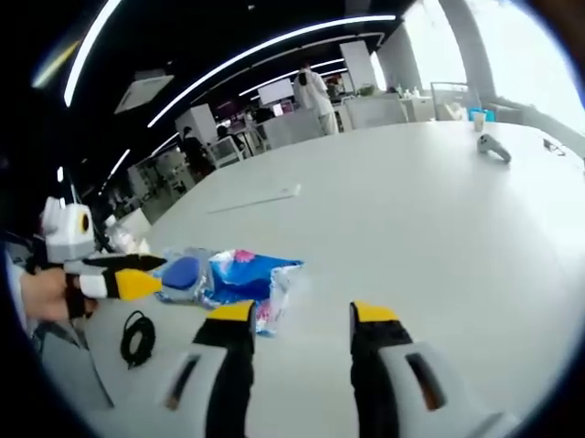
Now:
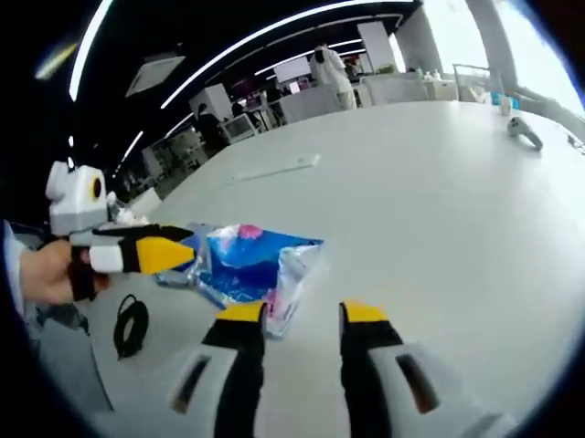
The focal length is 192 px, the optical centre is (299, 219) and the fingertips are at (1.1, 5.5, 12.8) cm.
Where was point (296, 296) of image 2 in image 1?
[284, 305]
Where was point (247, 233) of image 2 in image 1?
[241, 257]
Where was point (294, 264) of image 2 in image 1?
[282, 280]
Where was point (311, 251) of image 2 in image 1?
[294, 270]
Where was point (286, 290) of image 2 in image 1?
[277, 300]
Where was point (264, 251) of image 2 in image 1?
[257, 271]
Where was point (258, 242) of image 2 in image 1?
[251, 264]
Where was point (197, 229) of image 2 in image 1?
[196, 253]
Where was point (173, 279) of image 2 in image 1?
[177, 296]
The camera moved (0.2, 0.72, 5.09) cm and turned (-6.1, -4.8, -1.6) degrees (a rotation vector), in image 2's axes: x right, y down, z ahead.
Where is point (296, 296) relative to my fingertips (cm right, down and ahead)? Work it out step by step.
Same point in image 1: (284, 305)
Lens distortion: too large to triangulate
Depth by eye ≈ 15.5 cm
Right of the camera ≈ -0.3 cm
Down from the camera ≈ 6.6 cm
From the fingertips = (right, down, depth) - fingertips = (-0.3, 6.6, 15.5) - (1.1, 5.5, 12.8) = (-1.4, 1.1, 2.7) cm
If I closed now, would that point be between the fingertips? no
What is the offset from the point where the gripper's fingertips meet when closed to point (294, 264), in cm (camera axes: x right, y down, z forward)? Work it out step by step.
Same point in image 1: (282, 280)
Lens distortion: small
Without the rotation = (282, 280) rotated by (6.1, 4.8, 1.6) degrees = (297, 258)
Shift in y = 258 - 264 = -6 px, too small to triangulate
Depth by eye ≈ 15.2 cm
Right of the camera = (x - centre x) * depth / focal length = (294 - 299) * 15.2 / 192 = -0.4 cm
Down from the camera = (y - centre y) * depth / focal length = (264 - 219) * 15.2 / 192 = 3.6 cm
From the fingertips = (right, down, depth) - fingertips = (-0.4, 3.6, 15.2) - (1.1, 5.5, 12.8) = (-1.5, -1.9, 2.4) cm
If I closed now, would that point be between the fingertips? no
